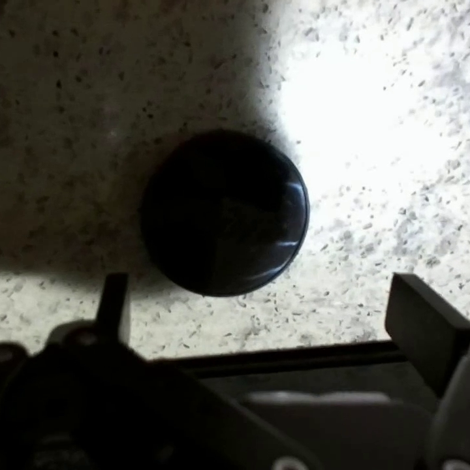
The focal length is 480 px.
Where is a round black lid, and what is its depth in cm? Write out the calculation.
Position in the image: (225, 198)
Edge pixels: (171, 278), (279, 151)
Apparent size = √((279 − 171)² + (278 − 151)²) = 167 px
Physical size ≈ 7.5 cm
Depth = focal length × physical size / apparent size = 480 × 7.5 / 167 = 21.6 cm
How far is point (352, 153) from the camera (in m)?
0.218
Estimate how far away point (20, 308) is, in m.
0.235
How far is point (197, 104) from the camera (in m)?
0.206
